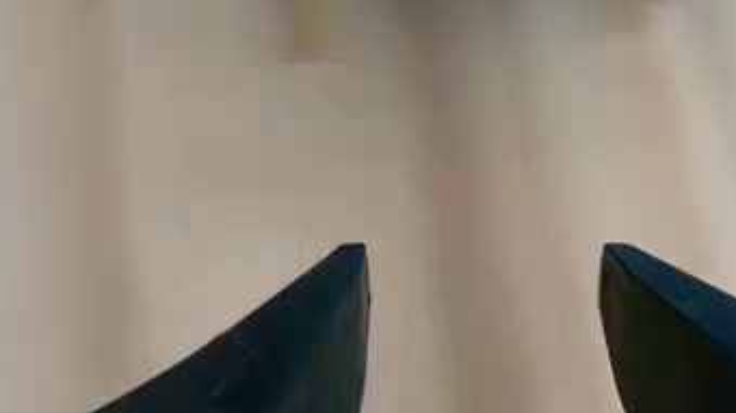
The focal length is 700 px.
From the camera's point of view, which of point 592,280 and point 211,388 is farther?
point 592,280

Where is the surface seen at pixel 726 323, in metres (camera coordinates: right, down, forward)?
(0.040, 0.013, 0.076)

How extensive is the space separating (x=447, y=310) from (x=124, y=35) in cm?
16.9

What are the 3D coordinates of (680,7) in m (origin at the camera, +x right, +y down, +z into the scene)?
(0.146, -0.093, 0.309)

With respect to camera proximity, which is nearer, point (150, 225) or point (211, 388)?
point (211, 388)

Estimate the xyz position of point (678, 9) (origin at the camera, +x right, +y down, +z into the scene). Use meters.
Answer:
(0.145, -0.092, 0.309)

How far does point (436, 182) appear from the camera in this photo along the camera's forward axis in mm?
282

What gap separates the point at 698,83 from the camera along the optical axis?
0.989 feet

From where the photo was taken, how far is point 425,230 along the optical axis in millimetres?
278

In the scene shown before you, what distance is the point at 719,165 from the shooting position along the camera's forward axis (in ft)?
0.966

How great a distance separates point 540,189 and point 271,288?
11.4 centimetres

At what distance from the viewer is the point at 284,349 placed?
73 millimetres

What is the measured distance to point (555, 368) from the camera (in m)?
0.272

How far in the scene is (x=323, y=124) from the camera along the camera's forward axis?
0.284 m

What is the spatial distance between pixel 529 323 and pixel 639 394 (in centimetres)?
18.5

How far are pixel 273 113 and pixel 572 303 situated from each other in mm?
141

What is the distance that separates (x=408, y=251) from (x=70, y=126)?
5.43 inches

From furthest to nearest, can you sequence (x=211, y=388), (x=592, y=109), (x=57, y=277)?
1. (x=592, y=109)
2. (x=57, y=277)
3. (x=211, y=388)

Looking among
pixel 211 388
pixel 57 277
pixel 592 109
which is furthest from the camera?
pixel 592 109

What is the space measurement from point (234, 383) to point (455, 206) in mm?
221

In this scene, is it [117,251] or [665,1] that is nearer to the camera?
[117,251]

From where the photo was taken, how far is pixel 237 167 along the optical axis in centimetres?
27.8

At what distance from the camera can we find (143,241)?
10.59 inches
